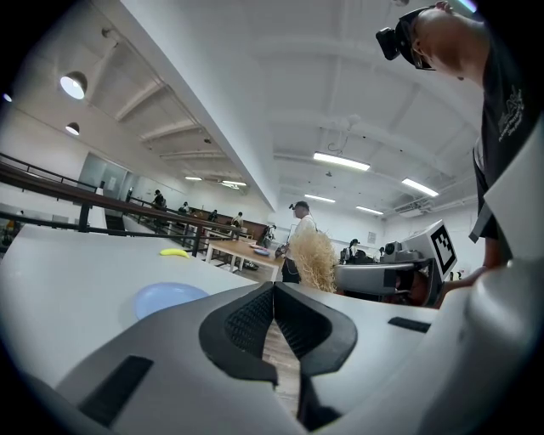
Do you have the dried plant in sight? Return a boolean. True
